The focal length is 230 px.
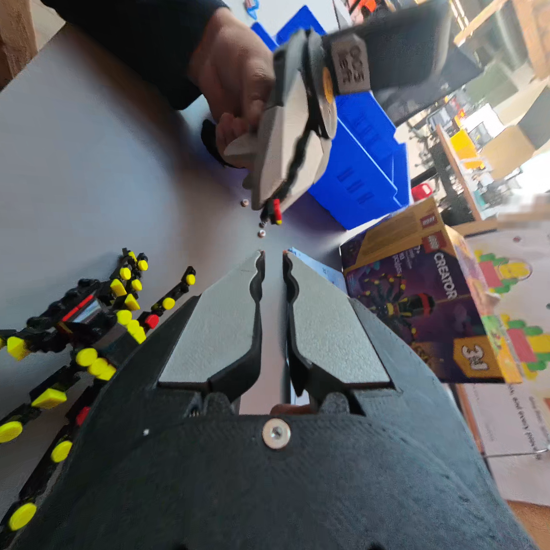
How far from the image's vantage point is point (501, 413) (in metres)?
0.24

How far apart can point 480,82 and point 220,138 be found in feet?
22.15

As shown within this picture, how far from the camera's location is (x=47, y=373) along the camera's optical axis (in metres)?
0.14

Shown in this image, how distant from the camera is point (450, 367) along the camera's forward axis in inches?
8.49

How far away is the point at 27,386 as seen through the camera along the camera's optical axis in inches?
5.06

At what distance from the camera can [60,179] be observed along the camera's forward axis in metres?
0.17

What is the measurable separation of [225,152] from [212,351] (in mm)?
158

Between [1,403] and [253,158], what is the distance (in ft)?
0.66

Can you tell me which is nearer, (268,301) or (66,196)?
(66,196)

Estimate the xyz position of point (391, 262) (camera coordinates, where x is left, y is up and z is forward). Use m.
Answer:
(-0.145, 0.016, 0.288)

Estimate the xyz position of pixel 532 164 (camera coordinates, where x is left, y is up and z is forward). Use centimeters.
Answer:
(-359.8, 153.8, 322.2)

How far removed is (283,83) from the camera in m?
0.14

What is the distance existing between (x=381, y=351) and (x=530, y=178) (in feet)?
14.64

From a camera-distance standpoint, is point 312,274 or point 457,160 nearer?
point 312,274

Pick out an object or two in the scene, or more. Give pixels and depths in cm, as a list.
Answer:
- printed sheet [520, 416]: 23.8 cm

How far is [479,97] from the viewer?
4.34m

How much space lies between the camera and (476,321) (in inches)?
8.16

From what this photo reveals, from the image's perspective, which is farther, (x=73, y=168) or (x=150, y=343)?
(x=73, y=168)
